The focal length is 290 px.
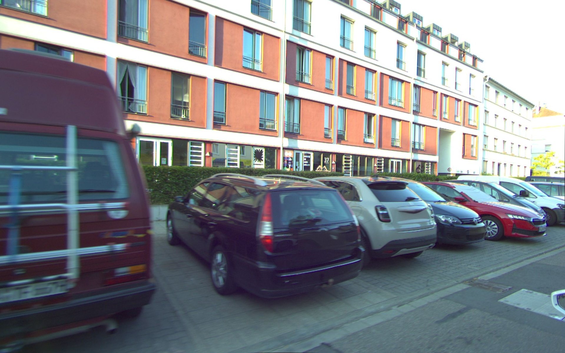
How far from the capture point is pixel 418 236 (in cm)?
504

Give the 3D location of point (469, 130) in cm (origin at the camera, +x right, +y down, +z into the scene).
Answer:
(2190, -551, 3433)

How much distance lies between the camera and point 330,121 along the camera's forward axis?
72.3 feet

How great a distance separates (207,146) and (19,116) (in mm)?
14682

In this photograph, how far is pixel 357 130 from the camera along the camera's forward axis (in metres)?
23.6

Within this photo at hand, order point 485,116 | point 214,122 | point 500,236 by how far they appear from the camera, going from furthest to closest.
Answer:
point 485,116 → point 214,122 → point 500,236

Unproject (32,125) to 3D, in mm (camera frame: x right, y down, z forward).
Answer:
(-2024, -409, 2323)

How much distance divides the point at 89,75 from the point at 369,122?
24164mm

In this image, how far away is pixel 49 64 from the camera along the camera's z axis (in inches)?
99.8

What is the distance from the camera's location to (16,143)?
2.35 m

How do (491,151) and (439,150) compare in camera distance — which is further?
(491,151)

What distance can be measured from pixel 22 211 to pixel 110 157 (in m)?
0.77

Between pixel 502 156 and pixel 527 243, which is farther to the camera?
pixel 502 156

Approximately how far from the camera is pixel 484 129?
36.9 meters

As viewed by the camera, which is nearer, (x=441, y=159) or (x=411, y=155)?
(x=411, y=155)

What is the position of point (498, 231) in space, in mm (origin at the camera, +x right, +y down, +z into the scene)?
(5686, 1335, 7691)

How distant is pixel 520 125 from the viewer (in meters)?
46.2

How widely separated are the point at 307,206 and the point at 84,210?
7.75ft

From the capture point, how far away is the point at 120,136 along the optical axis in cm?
261

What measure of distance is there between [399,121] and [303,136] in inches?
445

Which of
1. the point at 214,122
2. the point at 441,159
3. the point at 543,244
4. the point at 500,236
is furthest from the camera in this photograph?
the point at 441,159

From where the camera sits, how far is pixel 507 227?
755 cm

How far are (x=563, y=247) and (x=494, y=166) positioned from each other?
127 feet
